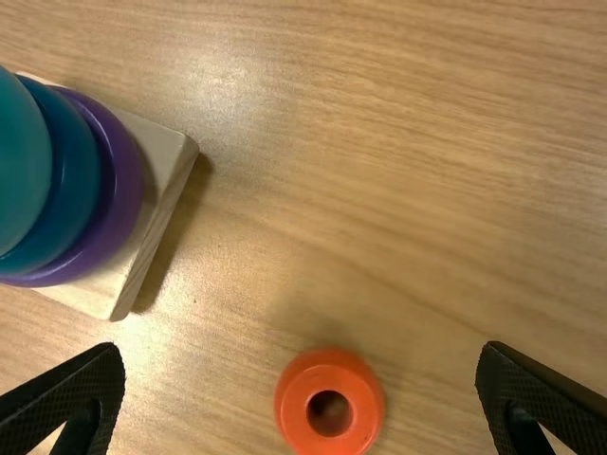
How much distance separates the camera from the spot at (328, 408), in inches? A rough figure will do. 6 inches
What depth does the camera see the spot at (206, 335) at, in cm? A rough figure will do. 16 centimeters
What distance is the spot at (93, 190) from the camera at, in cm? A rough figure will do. 12 centimeters
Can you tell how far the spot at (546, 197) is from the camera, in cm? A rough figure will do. 16 centimeters
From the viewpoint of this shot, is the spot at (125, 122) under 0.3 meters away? yes
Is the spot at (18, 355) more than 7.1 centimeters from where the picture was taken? yes
